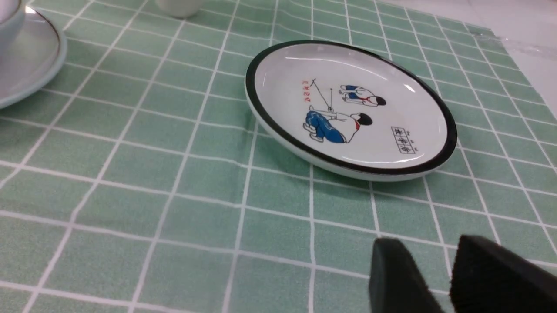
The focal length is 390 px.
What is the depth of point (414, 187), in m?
0.321
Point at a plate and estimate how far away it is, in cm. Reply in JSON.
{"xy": [349, 110], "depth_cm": 37.0}
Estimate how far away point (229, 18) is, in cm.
45.6
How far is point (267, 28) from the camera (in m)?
0.457
